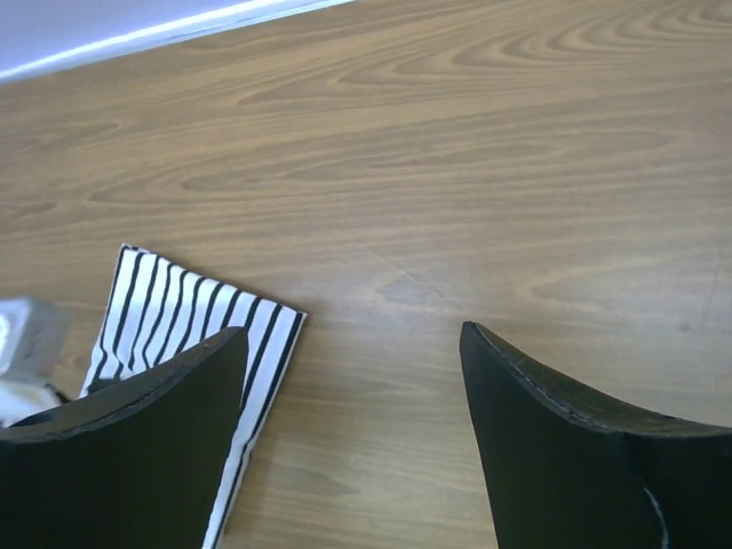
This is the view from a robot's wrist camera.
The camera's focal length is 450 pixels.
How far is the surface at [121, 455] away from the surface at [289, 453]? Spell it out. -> Thirty centimetres
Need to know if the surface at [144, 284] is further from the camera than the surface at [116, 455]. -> Yes
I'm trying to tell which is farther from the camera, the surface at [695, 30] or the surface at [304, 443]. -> The surface at [304, 443]
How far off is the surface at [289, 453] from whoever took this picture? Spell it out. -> Thirty-six centimetres
